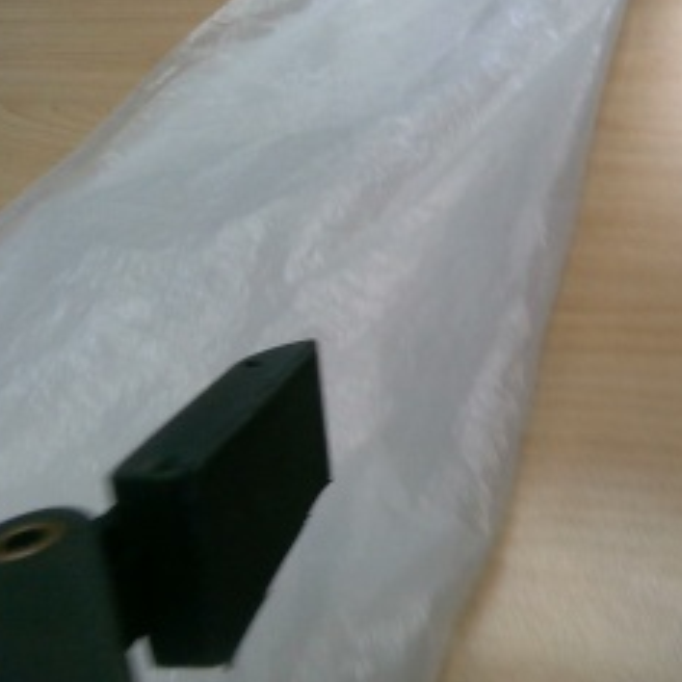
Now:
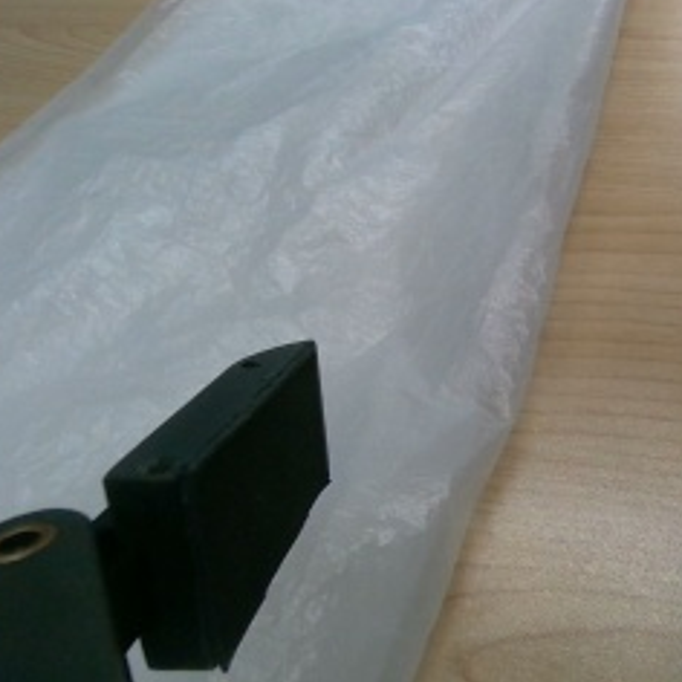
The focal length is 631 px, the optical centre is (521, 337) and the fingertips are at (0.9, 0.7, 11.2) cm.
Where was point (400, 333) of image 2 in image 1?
[380, 437]
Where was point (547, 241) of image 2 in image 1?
[526, 346]
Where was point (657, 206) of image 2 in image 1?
[633, 303]
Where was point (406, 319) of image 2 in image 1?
[386, 422]
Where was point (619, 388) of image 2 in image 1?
[597, 495]
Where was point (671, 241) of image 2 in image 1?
[647, 339]
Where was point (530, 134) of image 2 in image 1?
[509, 233]
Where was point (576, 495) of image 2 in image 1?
[555, 610]
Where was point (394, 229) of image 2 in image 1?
[375, 326]
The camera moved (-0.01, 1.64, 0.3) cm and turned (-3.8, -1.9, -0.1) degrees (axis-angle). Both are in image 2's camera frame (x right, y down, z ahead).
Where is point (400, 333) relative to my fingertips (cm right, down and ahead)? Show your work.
Match in image 1: (380, 437)
Lens distortion: small
Without the rotation = (380, 437) rotated by (3.8, 1.9, 0.1) degrees = (403, 394)
Parallax in y = 394 - 333 = 61 px
Pixels from centre = 394 - 337 = 57 px
Depth = (focal length * move down - pixels from centre * move ahead) / parallax = (631 * 1.64 - 57 * 0.3) / 61 = (1034.84 - 17.1) / 61 = 1017.74 / 61 = 16.7 cm
Right of the camera = (x - centre x) * depth / focal length = (400 - 521) * 16.7 / 631 = -3.2 cm
Down from the camera = (y - centre y) * depth / focal length = (333 - 337) * 16.7 / 631 = -0.1 cm
Offset = (right, down, depth) - fingertips = (-3.2, -0.1, 16.7) - (0.9, 0.7, 11.2) = (-4.1, -0.8, 5.5) cm
Between the fingers? no
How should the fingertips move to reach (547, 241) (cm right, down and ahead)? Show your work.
Match in image 1: (526, 346)
Lens distortion: small
Without the rotation = (526, 346) rotated by (3.8, 1.9, 0.1) degrees = (547, 304)
Parallax in y = 304 - 241 = 63 px
Pixels from centre = 304 - 337 = -33 px
Depth = (focal length * move down - pixels from centre * move ahead) / parallax = (631 * 1.64 - (-33) * 0.3) / 63 = (1034.84 - (-9.9)) / 63 = 1044.74 / 63 = 16.6 cm
Right of the camera = (x - centre x) * depth / focal length = (547 - 521) * 16.6 / 631 = 0.7 cm
Down from the camera = (y - centre y) * depth / focal length = (241 - 337) * 16.6 / 631 = -2.5 cm
Offset = (right, down, depth) - fingertips = (0.7, -2.5, 16.6) - (0.9, 0.7, 11.2) = (-0.2, -3.2, 5.4) cm
Between the fingers? no
